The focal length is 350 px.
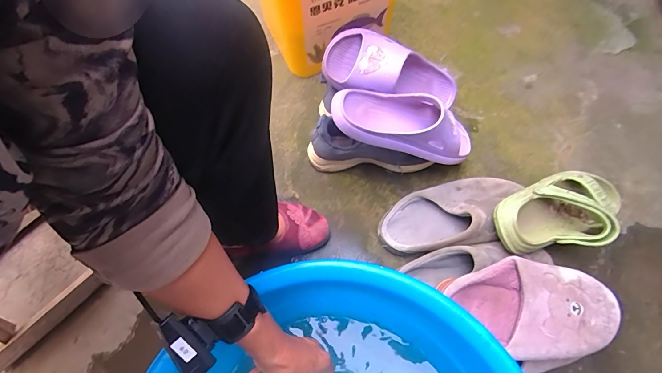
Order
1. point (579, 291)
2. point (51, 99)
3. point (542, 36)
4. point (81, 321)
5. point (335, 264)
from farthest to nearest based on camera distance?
point (542, 36), point (81, 321), point (579, 291), point (335, 264), point (51, 99)

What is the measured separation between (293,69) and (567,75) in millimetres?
560

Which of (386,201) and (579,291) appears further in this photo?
(386,201)

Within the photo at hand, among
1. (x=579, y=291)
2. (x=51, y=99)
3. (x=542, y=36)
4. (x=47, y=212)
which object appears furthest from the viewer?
(x=542, y=36)

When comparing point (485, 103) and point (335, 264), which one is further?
point (485, 103)

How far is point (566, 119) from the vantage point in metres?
0.715

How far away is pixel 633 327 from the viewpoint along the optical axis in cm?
55.5

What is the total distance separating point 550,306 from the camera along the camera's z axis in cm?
48.2

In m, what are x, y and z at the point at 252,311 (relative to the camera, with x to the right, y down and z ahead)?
(-0.079, 0.125, 0.340)

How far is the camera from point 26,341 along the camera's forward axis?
537 millimetres

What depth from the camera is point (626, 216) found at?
634 mm

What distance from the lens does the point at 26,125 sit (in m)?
0.180

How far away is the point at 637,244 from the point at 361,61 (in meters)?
0.554

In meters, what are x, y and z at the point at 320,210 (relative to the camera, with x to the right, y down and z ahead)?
(-0.020, 0.045, 0.644)

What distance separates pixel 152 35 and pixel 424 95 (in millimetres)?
451

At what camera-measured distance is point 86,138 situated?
0.195 metres

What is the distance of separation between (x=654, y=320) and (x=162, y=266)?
0.709 meters

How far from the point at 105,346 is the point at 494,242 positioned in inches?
25.72

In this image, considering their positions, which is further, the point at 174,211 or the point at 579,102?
the point at 579,102

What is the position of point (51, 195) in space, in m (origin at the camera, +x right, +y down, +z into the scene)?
(-0.186, 0.006, 0.222)

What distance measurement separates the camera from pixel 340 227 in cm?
63.4

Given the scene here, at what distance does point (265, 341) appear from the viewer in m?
0.353

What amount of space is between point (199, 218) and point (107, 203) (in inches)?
3.12
